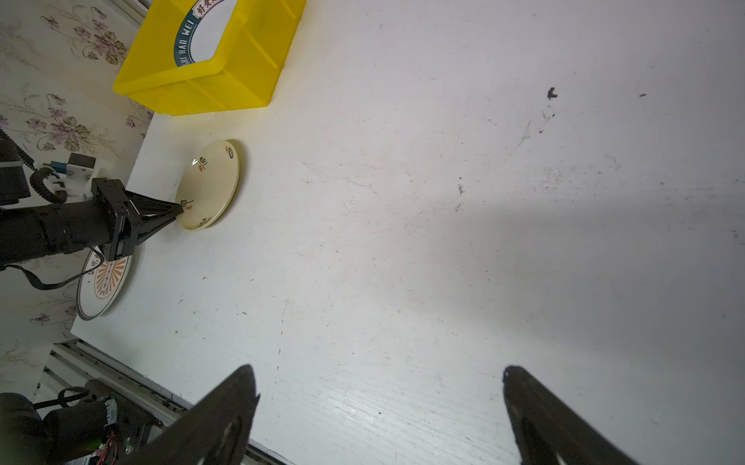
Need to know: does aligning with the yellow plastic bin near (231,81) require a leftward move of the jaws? Yes.
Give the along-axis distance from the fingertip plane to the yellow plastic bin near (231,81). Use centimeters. Close to 37.4 cm.
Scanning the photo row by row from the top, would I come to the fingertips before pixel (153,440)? Yes.
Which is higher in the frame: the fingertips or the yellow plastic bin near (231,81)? In the frame, the yellow plastic bin near (231,81) appears higher than the fingertips.
